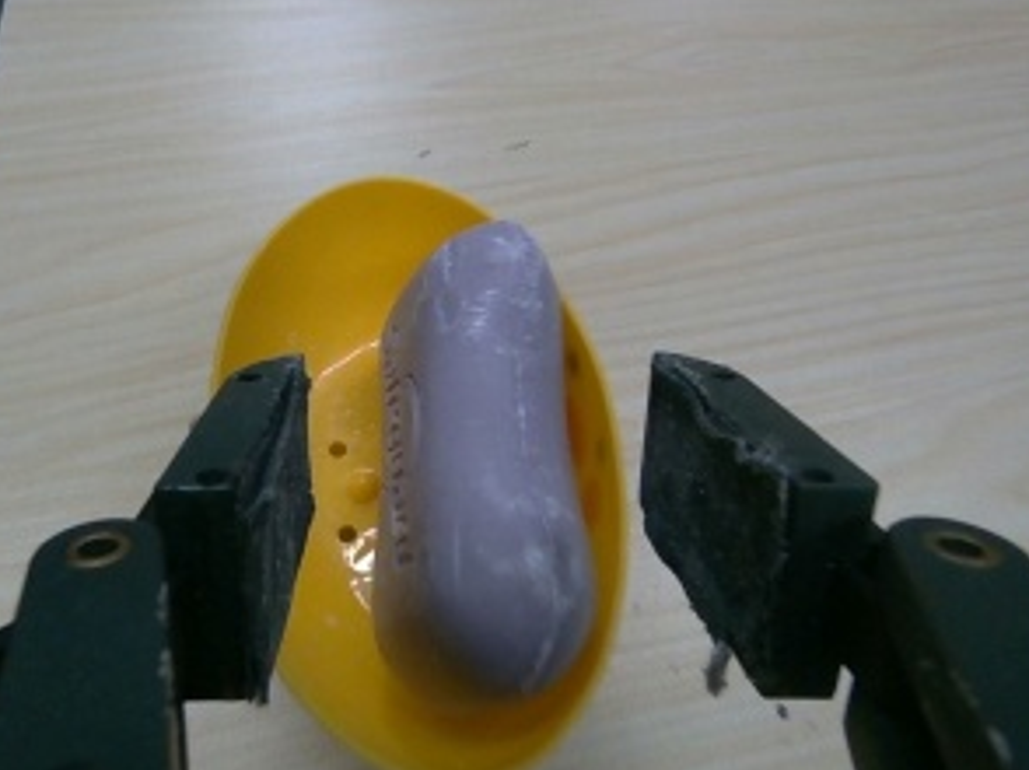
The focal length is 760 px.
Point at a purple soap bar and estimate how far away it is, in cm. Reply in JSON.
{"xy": [484, 582], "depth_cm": 11.4}
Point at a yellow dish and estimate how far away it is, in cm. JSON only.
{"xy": [337, 260], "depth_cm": 18.0}
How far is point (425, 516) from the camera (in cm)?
12.2
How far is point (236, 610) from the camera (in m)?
0.07
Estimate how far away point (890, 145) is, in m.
0.27
